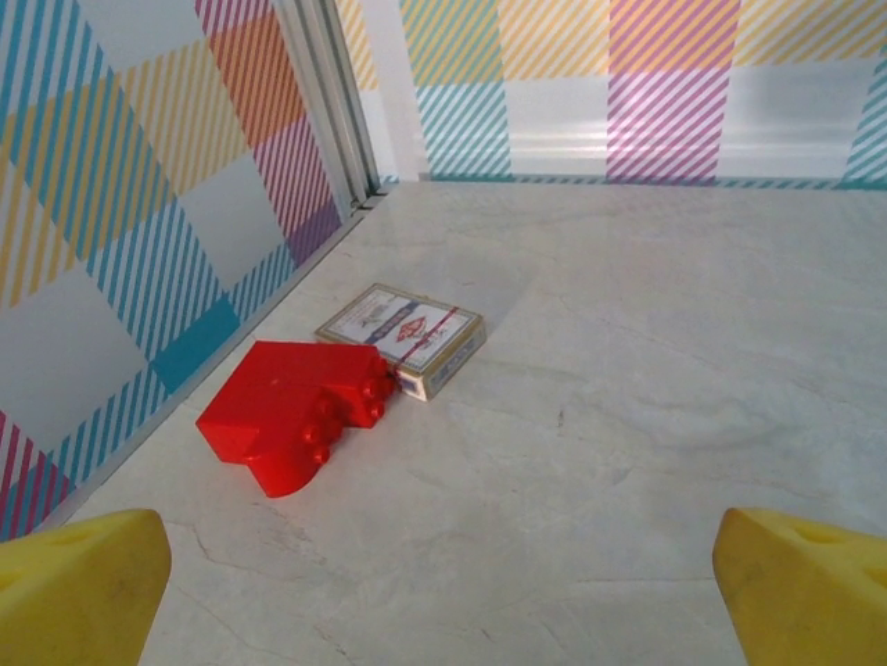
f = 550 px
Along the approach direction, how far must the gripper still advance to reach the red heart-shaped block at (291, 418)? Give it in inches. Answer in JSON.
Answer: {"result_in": 5.8}
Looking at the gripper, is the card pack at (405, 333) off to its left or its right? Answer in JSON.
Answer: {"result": "left"}
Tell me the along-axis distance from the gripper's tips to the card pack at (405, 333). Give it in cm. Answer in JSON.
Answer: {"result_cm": 21.4}
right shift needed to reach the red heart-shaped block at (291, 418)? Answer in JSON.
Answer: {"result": false}
